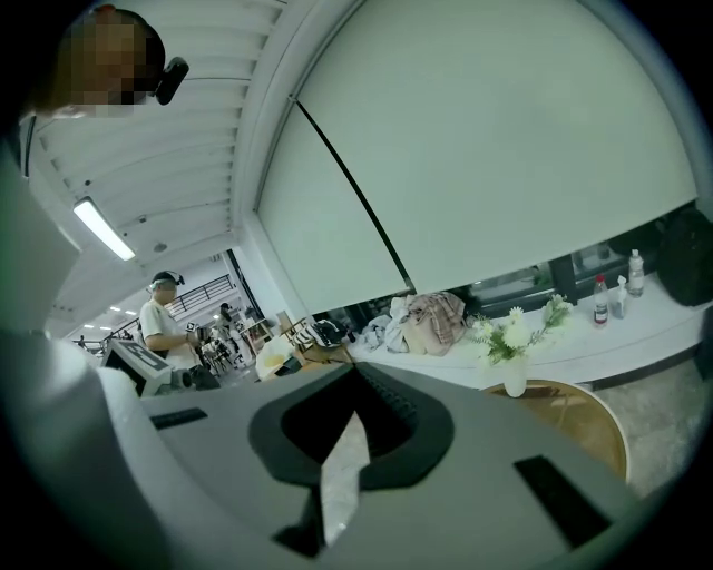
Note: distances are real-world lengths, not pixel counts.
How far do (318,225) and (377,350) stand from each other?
1.20 m

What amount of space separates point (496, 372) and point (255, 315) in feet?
18.00

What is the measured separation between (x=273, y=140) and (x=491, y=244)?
2119mm

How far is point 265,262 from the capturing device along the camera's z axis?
2.32 meters

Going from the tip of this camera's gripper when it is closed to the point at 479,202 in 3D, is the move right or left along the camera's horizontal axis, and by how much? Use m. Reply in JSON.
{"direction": "right", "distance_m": 0.565}

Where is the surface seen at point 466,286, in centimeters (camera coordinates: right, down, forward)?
(83.8, 4.1, 115.2)

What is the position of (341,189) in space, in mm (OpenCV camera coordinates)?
(-106, -660, 1123)

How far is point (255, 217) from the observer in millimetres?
2380

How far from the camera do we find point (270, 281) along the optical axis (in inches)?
96.81

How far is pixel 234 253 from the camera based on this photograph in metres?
3.90

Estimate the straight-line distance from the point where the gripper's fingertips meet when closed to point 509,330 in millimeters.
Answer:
426

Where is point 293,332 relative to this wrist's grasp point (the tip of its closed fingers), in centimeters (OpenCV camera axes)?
(-75.2, 56.6, 181.9)

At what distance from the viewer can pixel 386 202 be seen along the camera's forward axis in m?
0.94

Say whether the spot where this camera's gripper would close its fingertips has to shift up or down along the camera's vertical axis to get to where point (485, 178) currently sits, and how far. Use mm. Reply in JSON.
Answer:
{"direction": "up", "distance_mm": 502}

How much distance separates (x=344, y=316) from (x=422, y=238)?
4.743 feet

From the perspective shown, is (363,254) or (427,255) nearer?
(427,255)

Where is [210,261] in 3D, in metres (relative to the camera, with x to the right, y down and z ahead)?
(-5.493, -0.761, 5.143)

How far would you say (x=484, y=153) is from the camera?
51.2 cm

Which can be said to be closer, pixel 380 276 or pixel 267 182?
pixel 380 276

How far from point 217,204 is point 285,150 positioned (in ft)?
5.46

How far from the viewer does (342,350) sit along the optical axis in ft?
5.33

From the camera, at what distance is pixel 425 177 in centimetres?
73.8

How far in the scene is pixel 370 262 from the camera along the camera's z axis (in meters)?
1.23

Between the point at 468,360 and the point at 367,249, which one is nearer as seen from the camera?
the point at 468,360

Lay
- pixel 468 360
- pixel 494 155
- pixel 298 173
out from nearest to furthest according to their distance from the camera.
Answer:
pixel 494 155 < pixel 468 360 < pixel 298 173

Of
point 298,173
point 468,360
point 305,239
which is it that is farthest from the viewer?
point 305,239

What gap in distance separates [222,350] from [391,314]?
5.59 meters
